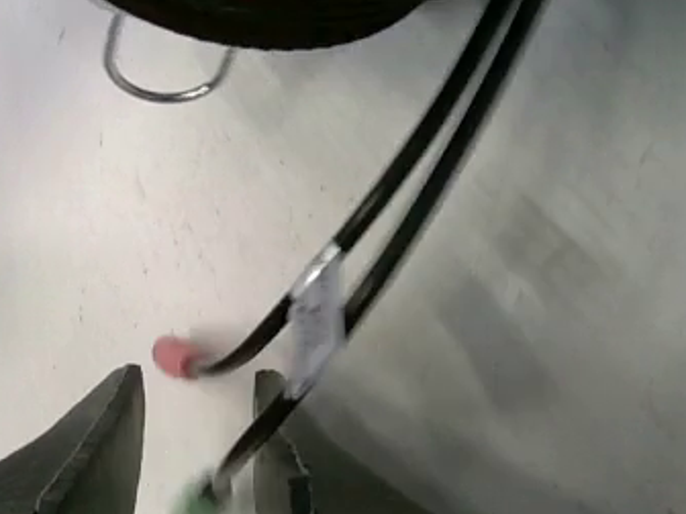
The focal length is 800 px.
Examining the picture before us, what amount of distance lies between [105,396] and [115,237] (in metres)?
0.123

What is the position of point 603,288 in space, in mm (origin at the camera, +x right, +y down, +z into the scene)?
(33, 4, 109)

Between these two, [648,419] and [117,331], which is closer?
[648,419]

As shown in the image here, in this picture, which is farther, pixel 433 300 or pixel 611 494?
pixel 433 300

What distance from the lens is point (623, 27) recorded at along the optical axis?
0.112 m

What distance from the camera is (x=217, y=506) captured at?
6.90 inches

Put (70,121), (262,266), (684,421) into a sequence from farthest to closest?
(70,121) > (262,266) > (684,421)

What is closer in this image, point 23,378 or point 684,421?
point 684,421

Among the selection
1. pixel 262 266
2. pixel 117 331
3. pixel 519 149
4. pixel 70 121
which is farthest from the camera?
pixel 70 121

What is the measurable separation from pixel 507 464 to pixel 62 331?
0.189 meters

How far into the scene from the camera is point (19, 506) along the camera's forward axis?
0.078 m

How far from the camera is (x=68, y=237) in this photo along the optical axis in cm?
26.6

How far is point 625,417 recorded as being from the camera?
0.105 m

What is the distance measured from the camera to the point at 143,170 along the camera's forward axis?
223 millimetres

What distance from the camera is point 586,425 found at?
109 mm

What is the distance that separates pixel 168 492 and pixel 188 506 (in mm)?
11

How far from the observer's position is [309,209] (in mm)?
161

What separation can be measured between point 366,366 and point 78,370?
0.458 feet

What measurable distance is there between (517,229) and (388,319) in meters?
0.029

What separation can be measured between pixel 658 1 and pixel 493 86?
23mm

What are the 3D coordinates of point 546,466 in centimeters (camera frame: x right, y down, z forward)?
(2.7, 2.9, 11.2)

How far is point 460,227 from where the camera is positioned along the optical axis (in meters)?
0.129

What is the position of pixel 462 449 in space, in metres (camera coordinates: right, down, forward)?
(0.018, 0.029, 0.124)
